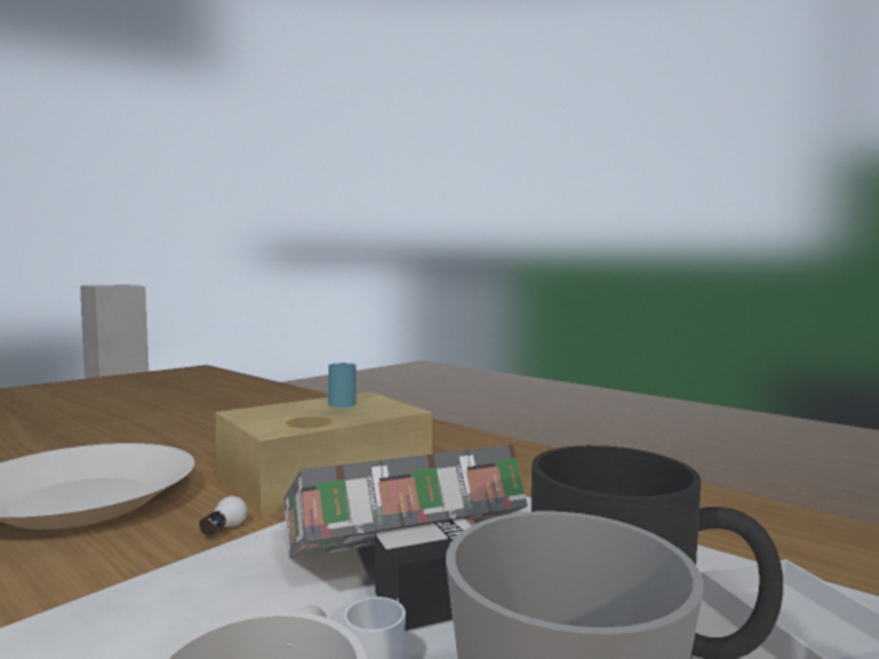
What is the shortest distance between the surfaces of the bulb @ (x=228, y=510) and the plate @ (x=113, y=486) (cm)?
4.9 centimeters
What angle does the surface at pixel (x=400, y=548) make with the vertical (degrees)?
90 degrees
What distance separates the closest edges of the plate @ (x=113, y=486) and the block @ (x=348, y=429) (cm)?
2.3 centimeters
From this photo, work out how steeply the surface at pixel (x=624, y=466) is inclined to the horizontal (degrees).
90 degrees
